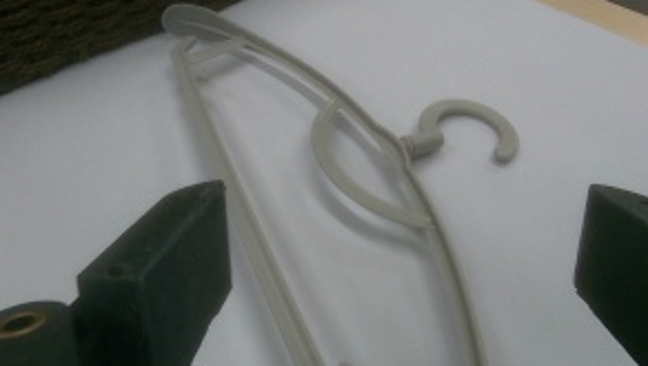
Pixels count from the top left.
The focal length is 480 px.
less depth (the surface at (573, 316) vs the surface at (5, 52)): the surface at (573, 316)
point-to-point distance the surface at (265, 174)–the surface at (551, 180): 17 cm
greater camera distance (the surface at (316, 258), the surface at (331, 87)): the surface at (331, 87)
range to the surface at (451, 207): 27 cm
